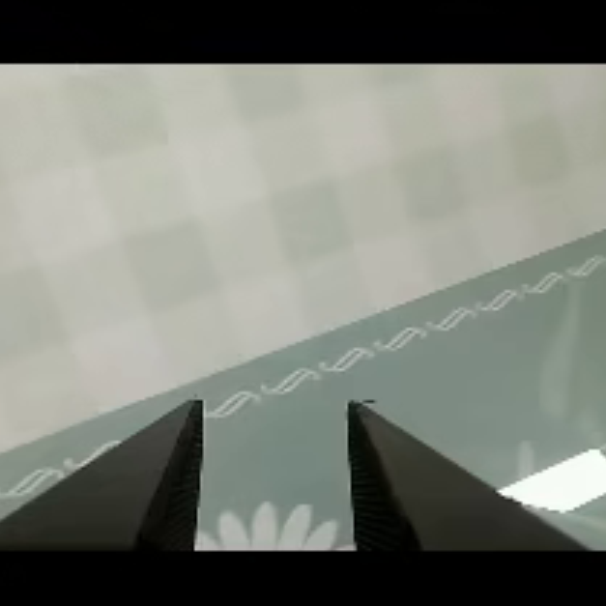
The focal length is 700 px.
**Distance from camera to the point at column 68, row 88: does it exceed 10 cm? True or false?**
True

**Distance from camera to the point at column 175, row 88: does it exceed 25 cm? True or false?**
True

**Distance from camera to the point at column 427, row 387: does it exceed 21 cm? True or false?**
True

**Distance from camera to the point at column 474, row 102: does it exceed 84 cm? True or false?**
False

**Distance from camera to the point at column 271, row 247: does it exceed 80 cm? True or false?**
False

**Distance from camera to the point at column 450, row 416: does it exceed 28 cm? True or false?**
True

